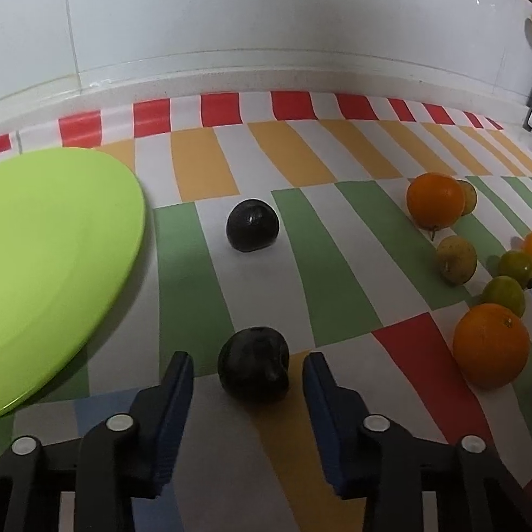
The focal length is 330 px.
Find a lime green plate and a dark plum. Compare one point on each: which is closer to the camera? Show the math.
Lime green plate: at (2, 277), depth ≈ 15.8 cm
Dark plum: at (253, 365), depth ≈ 11.5 cm
Depths: 11.5 < 15.8
Answer: dark plum
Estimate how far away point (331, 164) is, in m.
0.245
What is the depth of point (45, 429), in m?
0.112
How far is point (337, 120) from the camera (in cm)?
30.2
